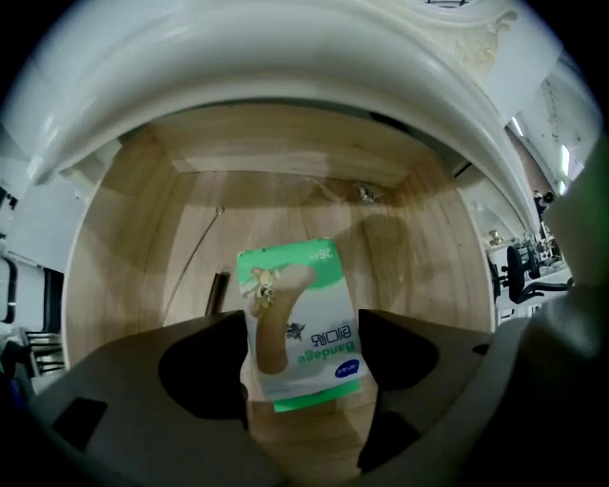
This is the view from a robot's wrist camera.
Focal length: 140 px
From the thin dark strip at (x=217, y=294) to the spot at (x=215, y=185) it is 160 mm.
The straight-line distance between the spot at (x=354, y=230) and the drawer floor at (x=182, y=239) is 239 mm.
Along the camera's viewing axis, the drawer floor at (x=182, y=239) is 162 mm out.
